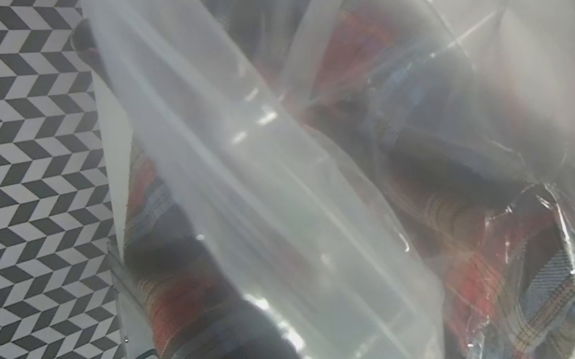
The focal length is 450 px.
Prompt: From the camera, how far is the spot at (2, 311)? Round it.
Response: roughly 73 cm

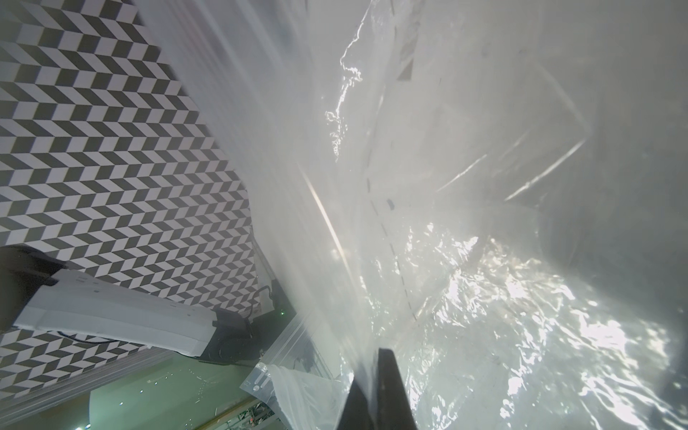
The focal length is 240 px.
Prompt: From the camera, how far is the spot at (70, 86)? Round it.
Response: roughly 38 cm

